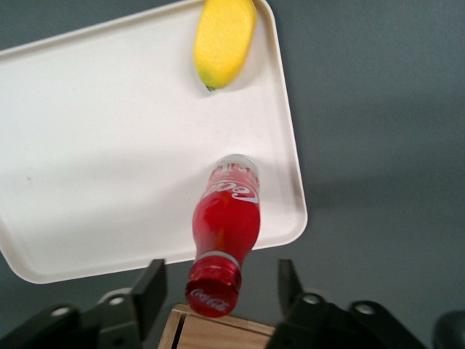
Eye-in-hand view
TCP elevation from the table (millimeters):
161
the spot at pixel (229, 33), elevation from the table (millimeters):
39
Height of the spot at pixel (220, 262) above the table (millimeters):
168
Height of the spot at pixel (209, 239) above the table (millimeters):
144
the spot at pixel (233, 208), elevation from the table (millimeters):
118
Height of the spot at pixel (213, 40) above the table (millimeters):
39
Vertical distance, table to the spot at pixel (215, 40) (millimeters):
39
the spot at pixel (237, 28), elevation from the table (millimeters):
39
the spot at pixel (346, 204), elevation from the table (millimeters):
0
